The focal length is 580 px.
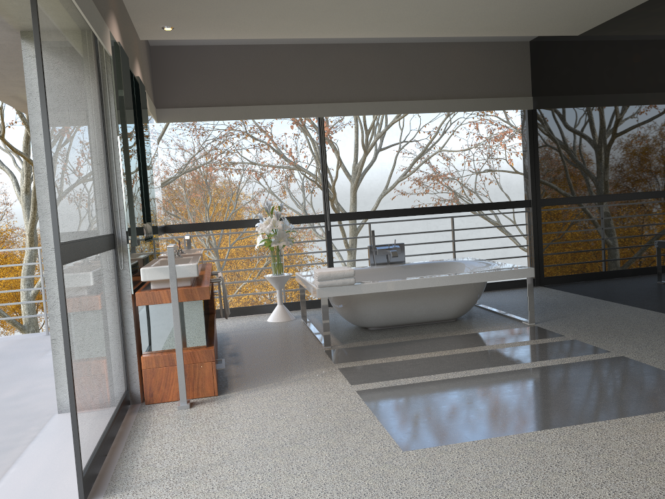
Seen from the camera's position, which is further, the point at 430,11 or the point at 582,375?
the point at 430,11

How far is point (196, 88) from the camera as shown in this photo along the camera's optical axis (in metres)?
6.26

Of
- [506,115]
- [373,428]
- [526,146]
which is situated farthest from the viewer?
[506,115]

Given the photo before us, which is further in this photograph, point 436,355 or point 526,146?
point 526,146

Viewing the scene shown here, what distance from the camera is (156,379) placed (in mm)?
3602

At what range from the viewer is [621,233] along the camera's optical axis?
18.5 feet

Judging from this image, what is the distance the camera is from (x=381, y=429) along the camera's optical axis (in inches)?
117

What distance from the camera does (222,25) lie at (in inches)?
196

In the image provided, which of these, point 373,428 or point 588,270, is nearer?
point 373,428

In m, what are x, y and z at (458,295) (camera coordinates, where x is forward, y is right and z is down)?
(5.21, 1.14, 0.47)

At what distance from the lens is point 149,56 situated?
236 inches

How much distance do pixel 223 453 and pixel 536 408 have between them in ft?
5.45

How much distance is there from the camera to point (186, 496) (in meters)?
2.38

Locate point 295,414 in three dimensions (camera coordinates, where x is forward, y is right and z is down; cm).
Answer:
(326, -21, 97)

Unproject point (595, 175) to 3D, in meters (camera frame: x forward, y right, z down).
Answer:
(5.98, 2.73, -0.71)

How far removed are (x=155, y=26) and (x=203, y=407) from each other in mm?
3249

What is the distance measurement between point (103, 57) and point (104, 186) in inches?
43.8

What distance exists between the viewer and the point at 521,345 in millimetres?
4423

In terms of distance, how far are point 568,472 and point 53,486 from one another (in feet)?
7.29

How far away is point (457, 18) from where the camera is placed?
5.23 meters

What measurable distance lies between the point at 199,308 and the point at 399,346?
1.73 m

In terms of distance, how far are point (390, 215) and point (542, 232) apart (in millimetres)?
1908

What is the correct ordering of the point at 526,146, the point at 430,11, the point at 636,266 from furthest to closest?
the point at 526,146
the point at 636,266
the point at 430,11
